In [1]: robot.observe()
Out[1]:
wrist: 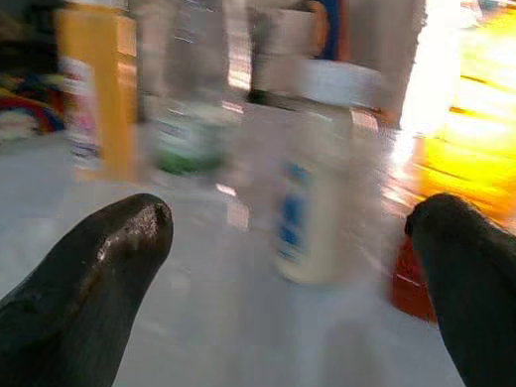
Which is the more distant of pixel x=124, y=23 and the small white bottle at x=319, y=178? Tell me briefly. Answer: Pixel x=124, y=23 is deeper.
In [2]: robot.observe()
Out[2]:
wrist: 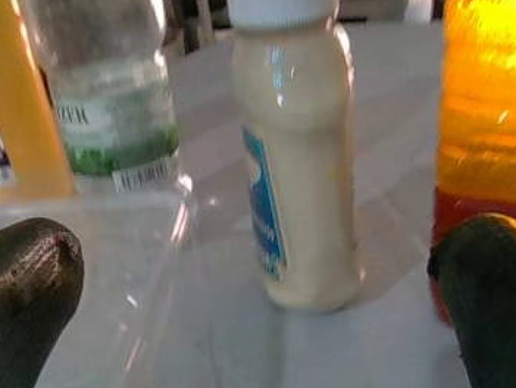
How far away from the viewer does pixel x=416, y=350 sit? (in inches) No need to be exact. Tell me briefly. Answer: It's 9 inches away.
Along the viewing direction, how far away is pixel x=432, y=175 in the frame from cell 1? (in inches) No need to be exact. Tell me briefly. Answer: Looks like 10 inches.
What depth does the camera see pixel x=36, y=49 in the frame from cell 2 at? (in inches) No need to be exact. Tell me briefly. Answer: Maybe 11 inches.
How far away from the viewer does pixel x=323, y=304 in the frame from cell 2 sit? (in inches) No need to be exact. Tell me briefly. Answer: Around 10 inches.
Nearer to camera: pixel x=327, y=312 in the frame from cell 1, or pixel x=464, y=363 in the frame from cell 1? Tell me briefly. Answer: Pixel x=464, y=363 in the frame from cell 1 sits closer.
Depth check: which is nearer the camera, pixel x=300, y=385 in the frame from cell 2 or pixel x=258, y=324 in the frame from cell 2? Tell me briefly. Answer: Pixel x=300, y=385 in the frame from cell 2, I think.
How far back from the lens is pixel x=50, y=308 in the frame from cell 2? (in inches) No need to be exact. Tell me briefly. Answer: Estimated at 3 inches.
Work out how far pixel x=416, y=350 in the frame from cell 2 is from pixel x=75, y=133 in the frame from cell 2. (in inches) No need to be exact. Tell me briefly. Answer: Approximately 7 inches.
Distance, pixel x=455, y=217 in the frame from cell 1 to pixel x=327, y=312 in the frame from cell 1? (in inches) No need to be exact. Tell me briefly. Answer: approx 7 inches
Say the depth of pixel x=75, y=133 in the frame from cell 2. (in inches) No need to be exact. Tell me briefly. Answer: It's 11 inches away.
